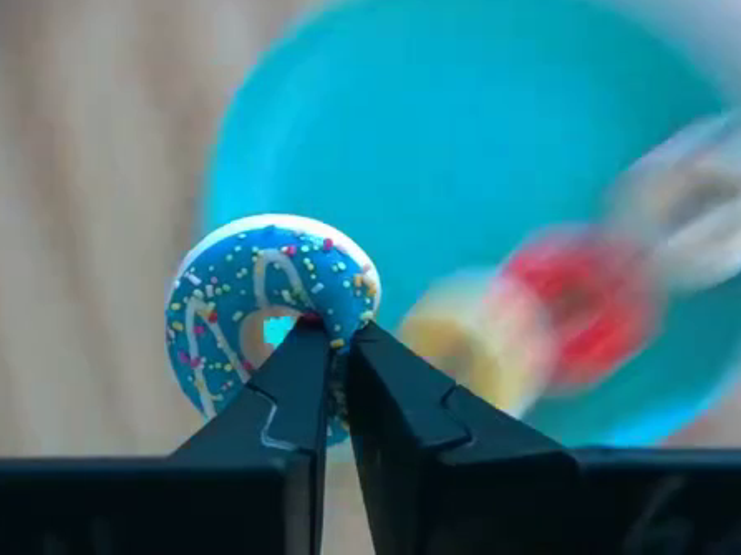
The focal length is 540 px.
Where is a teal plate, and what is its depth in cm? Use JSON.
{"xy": [441, 121], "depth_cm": 21.6}
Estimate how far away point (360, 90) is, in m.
0.226
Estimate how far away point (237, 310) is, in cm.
9.7
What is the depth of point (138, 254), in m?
0.231
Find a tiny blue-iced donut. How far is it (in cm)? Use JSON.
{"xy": [276, 265], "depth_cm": 9.2}
